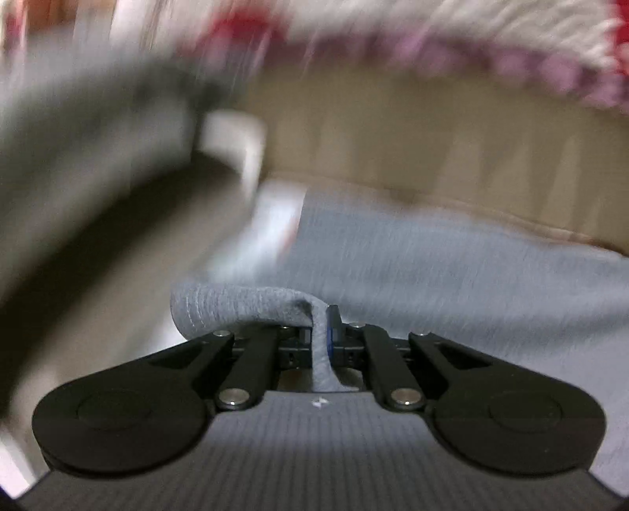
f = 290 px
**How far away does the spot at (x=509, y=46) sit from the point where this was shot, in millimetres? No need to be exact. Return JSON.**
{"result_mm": 199}

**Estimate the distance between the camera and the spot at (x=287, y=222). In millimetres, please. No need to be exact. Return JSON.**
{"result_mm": 347}

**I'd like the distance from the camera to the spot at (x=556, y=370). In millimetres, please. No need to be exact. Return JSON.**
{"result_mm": 170}

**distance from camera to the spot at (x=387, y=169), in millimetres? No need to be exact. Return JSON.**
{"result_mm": 352}

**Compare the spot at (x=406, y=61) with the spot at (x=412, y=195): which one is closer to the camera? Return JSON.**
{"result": "spot at (x=406, y=61)"}

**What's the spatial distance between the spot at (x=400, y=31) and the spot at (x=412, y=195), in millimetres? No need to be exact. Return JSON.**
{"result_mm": 203}

